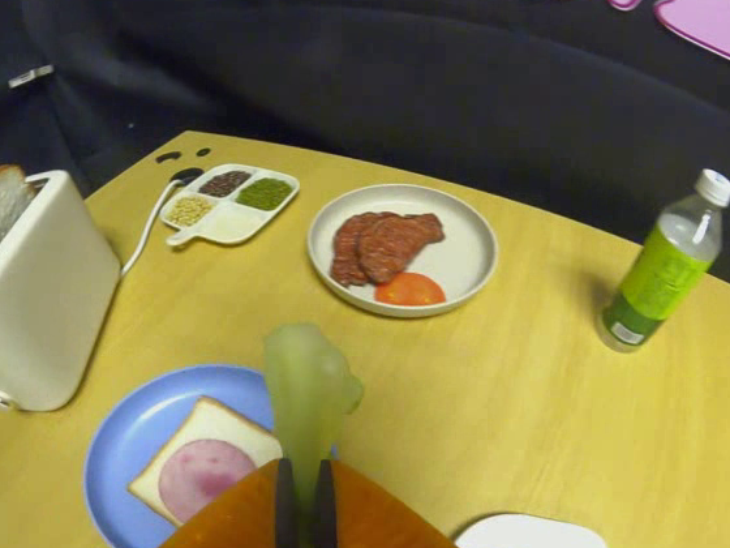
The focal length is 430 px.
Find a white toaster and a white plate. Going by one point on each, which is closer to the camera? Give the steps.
White toaster: pixel (7, 313), depth ≈ 28.6 cm
White plate: pixel (459, 261), depth ≈ 44.9 cm
Depths: 28.6 < 44.9
Closer: white toaster
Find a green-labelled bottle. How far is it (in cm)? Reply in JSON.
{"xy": [639, 300], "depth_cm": 30.2}
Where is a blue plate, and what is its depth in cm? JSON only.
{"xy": [146, 418], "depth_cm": 33.8}
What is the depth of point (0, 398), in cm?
31.7
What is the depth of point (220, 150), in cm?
71.1
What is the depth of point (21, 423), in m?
0.350
